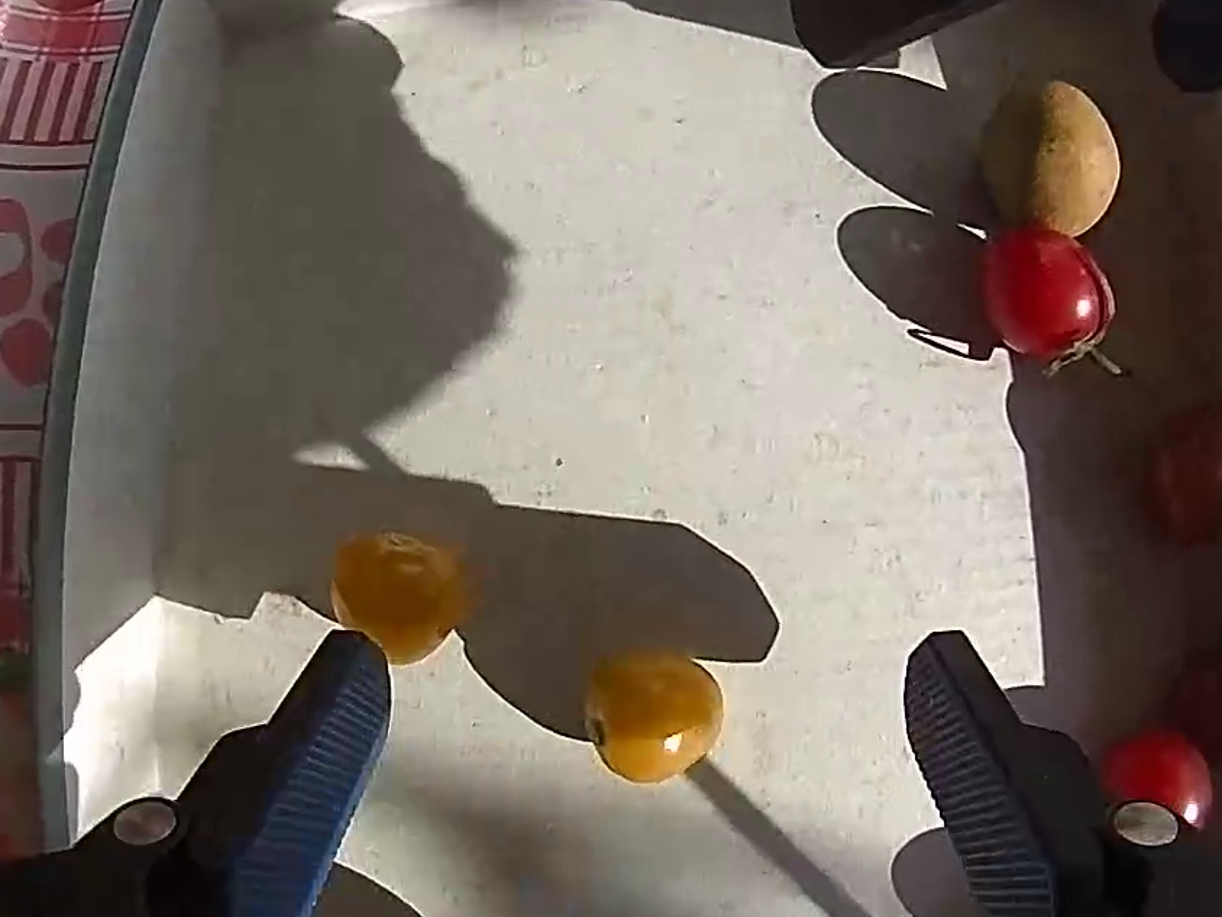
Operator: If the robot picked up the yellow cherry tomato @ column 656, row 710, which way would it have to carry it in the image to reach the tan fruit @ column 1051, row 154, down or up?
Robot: up
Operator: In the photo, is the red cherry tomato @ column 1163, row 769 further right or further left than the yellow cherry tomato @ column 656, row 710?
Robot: right
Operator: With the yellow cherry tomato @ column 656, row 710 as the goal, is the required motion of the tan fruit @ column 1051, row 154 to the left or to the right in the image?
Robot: left
